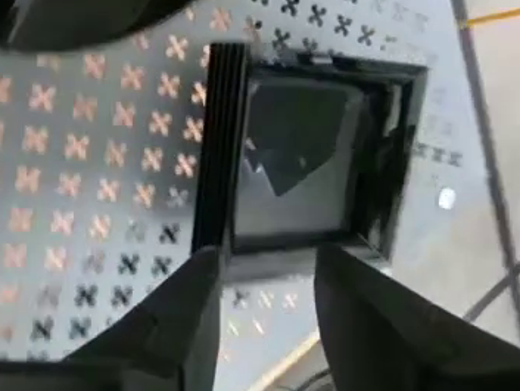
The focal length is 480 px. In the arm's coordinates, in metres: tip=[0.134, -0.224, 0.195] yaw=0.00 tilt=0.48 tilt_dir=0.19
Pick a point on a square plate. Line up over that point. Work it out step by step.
Square plate: pixel (304, 164)
Where the gripper would land: (206, 222)
Gap right in the picture ≈ 0.037 m
Gap up in the picture ≈ 0.012 m
Picture right, in the arm's axes = (cos(yaw), sin(yaw)) = (cos(0.00), sin(0.00)) = (1.000, 0.000)
Picture up, in the arm's axes = (-sin(yaw), cos(yaw)) = (0.000, 1.000)
Move = gap right × picture right + gap up × picture up = 0.037 × (1.000, 0.000) + 0.012 × (0.000, 1.000) = (0.037, 0.012) m
Target = tip + move = (0.134, -0.224) + (0.037, 0.012) = (0.171, -0.212) m
Length of the move = √(0.037² + 0.012²) = 0.039 m
Lined up to begin with (within 0.02 m)? 0.039 ≥ 0.02, so no
